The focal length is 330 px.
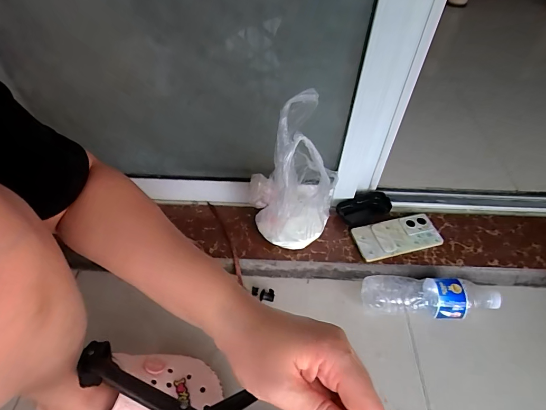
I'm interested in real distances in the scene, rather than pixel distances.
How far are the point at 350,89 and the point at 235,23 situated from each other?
0.644ft

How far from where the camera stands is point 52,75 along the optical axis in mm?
503

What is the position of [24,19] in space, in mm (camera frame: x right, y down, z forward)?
(-337, -251, 444)

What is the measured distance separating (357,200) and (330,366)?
1.628 feet

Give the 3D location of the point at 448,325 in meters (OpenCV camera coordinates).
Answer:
(0.286, 0.196, 0.536)

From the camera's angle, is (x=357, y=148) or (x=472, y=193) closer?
(x=357, y=148)

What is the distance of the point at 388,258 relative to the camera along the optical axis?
59.5cm

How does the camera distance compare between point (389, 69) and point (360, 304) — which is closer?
point (389, 69)

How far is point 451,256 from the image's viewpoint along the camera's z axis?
1.991ft

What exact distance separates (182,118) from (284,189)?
21.3cm

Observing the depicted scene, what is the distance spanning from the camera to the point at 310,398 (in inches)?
8.20

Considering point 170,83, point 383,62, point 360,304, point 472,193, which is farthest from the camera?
point 472,193

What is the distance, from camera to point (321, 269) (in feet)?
1.973

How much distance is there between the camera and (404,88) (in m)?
0.502

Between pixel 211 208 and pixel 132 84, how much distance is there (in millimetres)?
274

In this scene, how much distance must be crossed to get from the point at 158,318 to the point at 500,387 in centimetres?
55.5

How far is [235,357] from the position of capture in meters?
0.225

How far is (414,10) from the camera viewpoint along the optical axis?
0.399 meters

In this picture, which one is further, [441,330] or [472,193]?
[472,193]

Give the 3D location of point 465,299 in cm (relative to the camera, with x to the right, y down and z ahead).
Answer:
(31.3, 15.4, 53.3)

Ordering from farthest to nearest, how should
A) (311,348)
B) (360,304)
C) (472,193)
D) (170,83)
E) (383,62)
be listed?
1. (472,193)
2. (360,304)
3. (170,83)
4. (383,62)
5. (311,348)

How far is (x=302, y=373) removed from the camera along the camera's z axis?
21.9cm

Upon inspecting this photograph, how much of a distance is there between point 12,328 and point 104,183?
17.6 cm
